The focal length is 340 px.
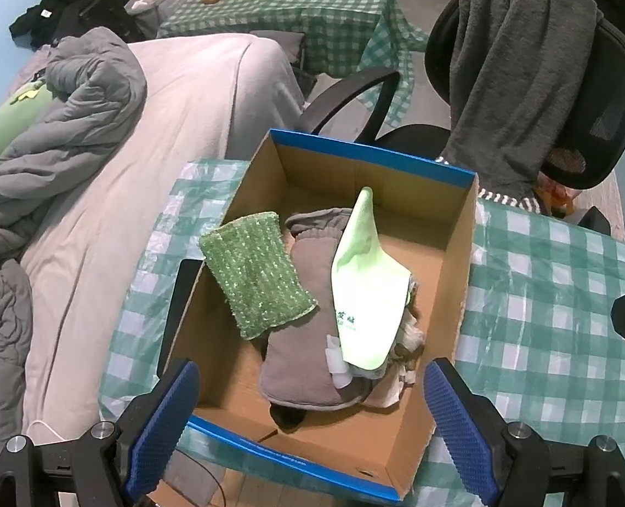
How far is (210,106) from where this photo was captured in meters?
0.892

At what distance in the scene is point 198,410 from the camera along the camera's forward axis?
0.293m

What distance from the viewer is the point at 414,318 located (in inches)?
13.56

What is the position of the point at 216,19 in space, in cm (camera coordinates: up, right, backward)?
(114.1, -45.9, -129.4)

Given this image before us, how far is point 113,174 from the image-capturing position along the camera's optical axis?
0.847 m

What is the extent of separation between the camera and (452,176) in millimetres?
313

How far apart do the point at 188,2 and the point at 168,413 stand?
211.4 cm

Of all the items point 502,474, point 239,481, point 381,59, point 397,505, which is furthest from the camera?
point 381,59

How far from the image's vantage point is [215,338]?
1.115 ft

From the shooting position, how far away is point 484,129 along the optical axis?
2.033 ft

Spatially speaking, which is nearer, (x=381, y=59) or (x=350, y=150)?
(x=350, y=150)

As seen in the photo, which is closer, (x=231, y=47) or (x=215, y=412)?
(x=215, y=412)

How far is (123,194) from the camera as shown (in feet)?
2.669

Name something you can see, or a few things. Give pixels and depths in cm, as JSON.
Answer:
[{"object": "knitted green cloth", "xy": [256, 281], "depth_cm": 30.3}, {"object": "pale green cloth", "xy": [367, 289], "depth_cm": 32.4}, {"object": "cardboard box", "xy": [463, 251], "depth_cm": 29.1}, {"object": "bed", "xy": [181, 119], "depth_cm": 88.4}, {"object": "rumpled grey quilt", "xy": [37, 157], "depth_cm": 70.8}]

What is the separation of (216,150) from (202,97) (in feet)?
0.650

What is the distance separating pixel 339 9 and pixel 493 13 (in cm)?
97.8

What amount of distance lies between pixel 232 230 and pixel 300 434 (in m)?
0.227

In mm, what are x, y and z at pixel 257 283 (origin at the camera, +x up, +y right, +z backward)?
(-27, -50, -303)
